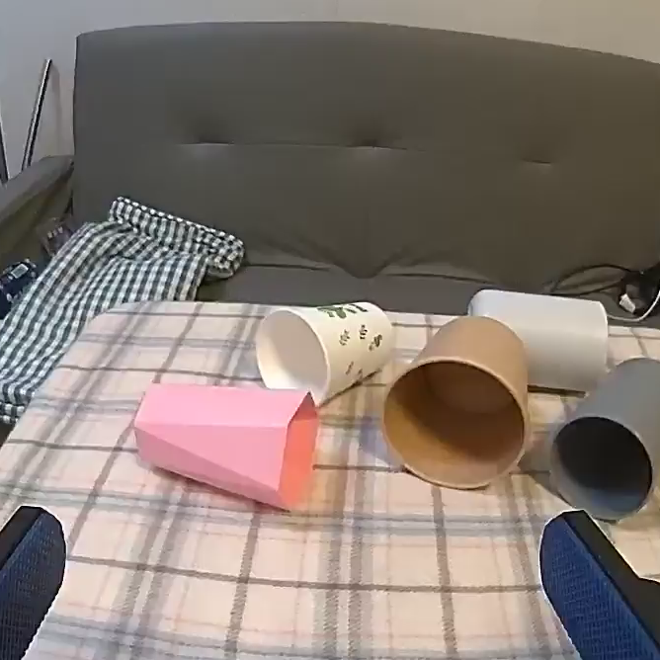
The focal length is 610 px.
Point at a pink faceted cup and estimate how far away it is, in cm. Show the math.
Location: (225, 445)
Endpoints: (217, 489), (231, 386)
Size in the image = √((231 - 217)² + (489 - 386)²) = 104 px
Physical size ≈ 5.9 cm
Depth = focal length · physical size / size in the image = 610 · 5.9 / 104 = 34.6 cm
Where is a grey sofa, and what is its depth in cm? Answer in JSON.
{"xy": [373, 143], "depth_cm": 101.9}
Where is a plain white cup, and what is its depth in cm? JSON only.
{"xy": [546, 336], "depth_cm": 41.2}
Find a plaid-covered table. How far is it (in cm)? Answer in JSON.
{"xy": [324, 608], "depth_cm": 28.2}
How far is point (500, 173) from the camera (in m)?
1.005
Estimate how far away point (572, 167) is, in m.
0.979
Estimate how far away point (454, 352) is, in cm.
33.7
